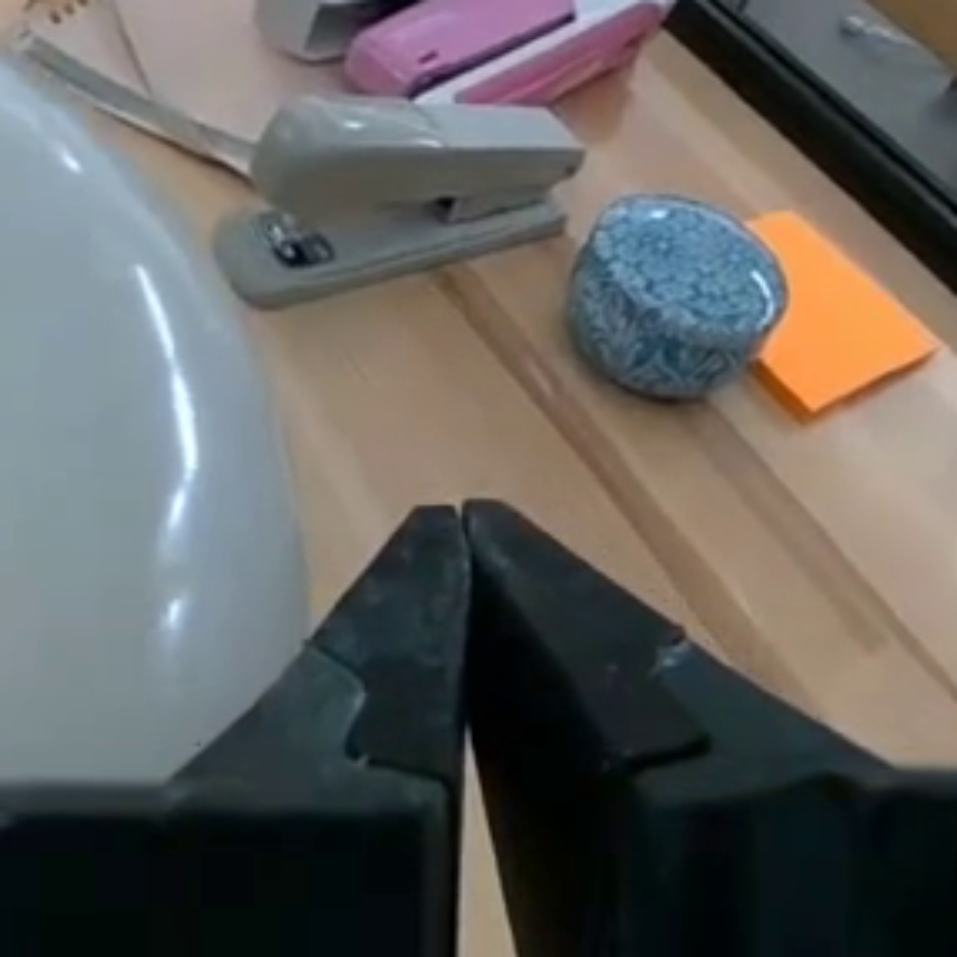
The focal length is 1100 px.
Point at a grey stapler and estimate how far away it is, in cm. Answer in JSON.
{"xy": [403, 185], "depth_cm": 32.1}
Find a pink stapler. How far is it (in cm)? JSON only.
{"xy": [470, 21], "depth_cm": 39.1}
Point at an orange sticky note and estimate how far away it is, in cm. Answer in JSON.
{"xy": [848, 339], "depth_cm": 36.3}
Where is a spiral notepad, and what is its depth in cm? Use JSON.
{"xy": [135, 31], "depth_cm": 37.8}
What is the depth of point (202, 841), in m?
0.035
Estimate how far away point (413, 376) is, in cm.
31.9
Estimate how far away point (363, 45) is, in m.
0.373
